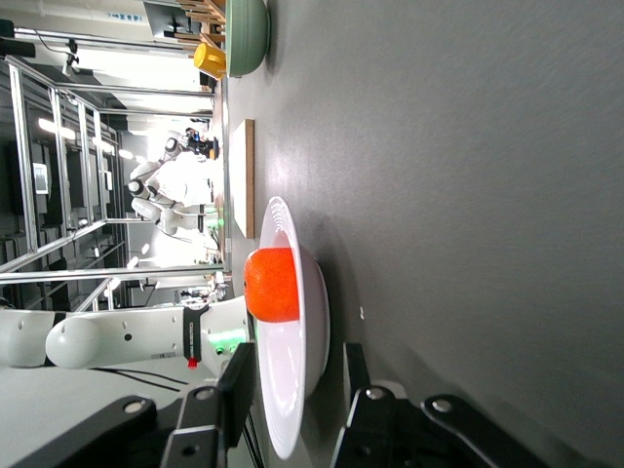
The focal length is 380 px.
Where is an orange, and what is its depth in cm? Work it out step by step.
Position in the image: (271, 296)
Opposite edges: (268, 249), (273, 322)
Size in pixels = sqrt((273 - 268)^2 + (322 - 249)^2) = 73 px
True size ≈ 6.0 cm
Distance = focal length * true size / size in pixels = 380 * 6.0 / 73 = 31.2 cm
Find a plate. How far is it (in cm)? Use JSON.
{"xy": [302, 358], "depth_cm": 24.7}
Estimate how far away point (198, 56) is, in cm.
98.3
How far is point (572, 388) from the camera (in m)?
0.102
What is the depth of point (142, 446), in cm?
10.4
